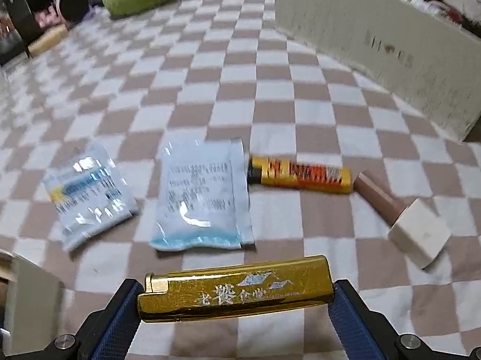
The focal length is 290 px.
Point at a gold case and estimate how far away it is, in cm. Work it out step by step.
Pixel: (237, 287)
Edge pixels: (232, 266), (237, 317)
Apparent size = √((237 − 232)² + (317 − 266)²) = 51 px
True size ≈ 2.0 cm
Distance = focal length × true size / apparent size = 290 × 2.0 / 51 = 11.4 cm
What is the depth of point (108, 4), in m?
0.405
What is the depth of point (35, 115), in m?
0.293
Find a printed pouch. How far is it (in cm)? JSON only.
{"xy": [204, 194], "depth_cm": 20.5}
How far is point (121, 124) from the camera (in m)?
0.262
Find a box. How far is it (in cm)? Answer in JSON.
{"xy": [36, 295], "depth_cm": 14.1}
